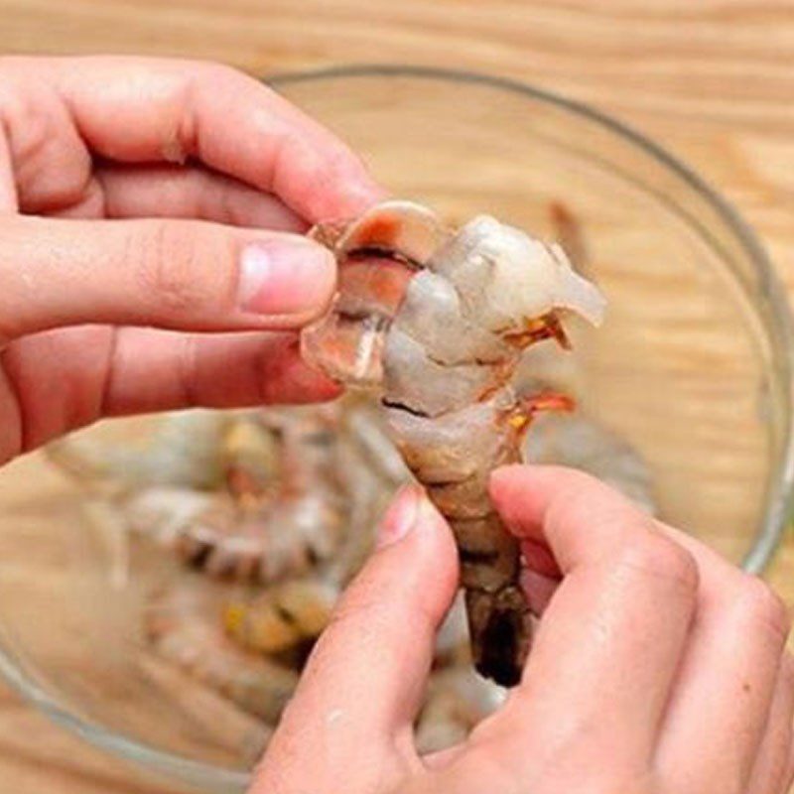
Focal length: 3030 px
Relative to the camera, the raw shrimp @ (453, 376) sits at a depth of 541 mm.
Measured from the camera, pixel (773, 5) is 748 mm away.
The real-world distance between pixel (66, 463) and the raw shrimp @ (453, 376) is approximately 155 mm.
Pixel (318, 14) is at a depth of 756 mm.
